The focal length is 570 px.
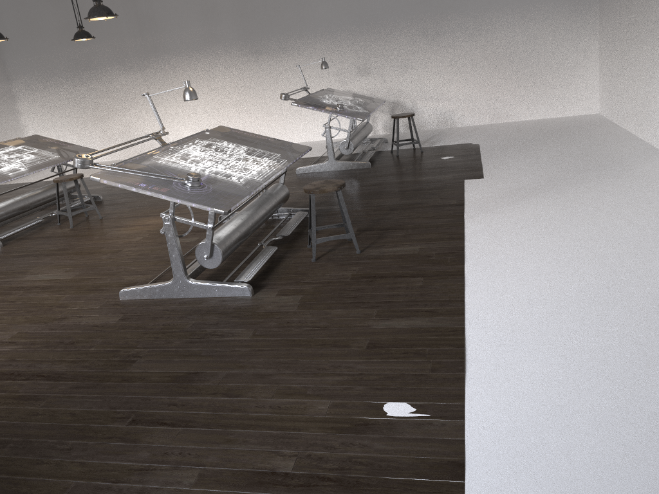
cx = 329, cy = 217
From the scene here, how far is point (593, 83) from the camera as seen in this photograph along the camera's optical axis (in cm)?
867

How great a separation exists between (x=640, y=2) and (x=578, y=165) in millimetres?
2172

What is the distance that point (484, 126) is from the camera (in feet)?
29.6

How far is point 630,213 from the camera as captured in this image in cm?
428

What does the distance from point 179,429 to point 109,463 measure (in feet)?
0.97

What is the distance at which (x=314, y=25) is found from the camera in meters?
9.31

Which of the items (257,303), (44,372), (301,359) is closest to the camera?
(301,359)

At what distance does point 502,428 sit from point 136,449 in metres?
1.46

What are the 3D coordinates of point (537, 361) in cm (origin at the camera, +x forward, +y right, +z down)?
(257, 94, 65)

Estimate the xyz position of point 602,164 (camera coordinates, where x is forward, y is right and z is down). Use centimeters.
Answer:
(578, 276, -54)

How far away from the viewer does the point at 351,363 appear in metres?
2.76

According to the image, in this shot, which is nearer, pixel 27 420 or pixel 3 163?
pixel 27 420

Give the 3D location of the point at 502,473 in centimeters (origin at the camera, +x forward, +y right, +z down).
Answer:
(195, 59, 88)

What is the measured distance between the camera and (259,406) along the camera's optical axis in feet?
8.24

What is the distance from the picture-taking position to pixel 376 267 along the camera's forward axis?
3.89 meters

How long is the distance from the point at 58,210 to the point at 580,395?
5709mm

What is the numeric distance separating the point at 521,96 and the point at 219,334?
724 cm

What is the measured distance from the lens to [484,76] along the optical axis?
8977 mm

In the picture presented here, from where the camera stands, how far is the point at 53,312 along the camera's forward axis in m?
3.89

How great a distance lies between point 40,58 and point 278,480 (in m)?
10.7

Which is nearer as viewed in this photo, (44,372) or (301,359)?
(301,359)

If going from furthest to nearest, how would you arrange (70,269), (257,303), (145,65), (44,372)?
(145,65) → (70,269) → (257,303) → (44,372)

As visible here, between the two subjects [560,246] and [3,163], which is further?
[3,163]
